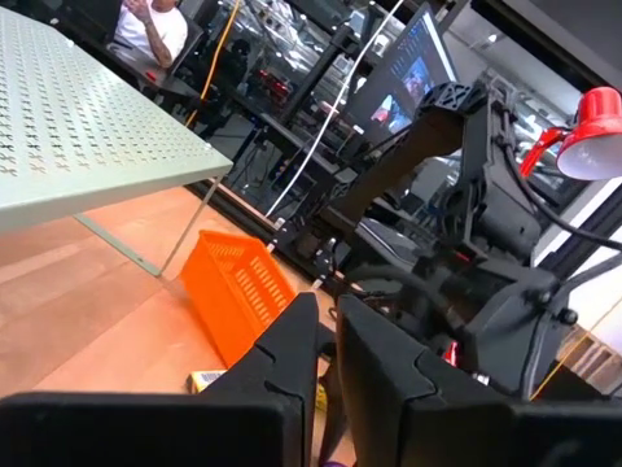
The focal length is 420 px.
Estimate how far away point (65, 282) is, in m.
0.36
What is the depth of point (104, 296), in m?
0.38
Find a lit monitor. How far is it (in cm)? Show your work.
Pixel: (410, 78)
Edges: (357, 123), (440, 41)
Apparent span = √((440 − 357)² + (123 − 41)²) = 117 px
True span ≈ 36.8 cm
Depth = focal length × true span ÷ apparent span = 420 × 36.8 ÷ 117 = 132.1 cm
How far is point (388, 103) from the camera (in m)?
1.38
